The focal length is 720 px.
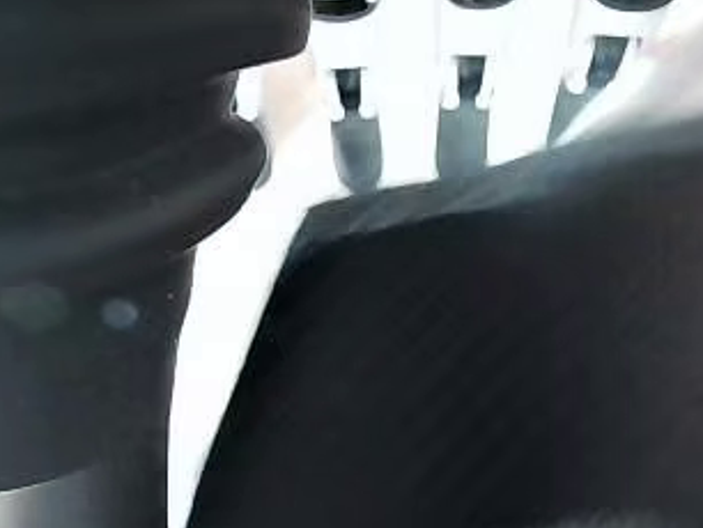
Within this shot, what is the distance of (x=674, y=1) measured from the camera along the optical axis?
12.2cm

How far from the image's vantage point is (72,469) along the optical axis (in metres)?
0.067

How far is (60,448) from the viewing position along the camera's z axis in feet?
0.217

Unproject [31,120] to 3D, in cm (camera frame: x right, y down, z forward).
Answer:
(-2.2, -1.0, 5.2)

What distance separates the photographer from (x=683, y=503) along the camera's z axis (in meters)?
0.078

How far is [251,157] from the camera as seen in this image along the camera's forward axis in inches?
2.86

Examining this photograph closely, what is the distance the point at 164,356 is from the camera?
71 mm

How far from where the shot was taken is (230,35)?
6.2cm

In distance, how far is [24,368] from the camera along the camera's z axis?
61mm

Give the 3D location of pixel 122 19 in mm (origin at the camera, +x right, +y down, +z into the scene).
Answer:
(-16, -17, 53)

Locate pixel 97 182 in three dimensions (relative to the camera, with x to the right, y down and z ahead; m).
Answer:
(-0.020, -0.006, 0.058)

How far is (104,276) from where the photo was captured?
61mm
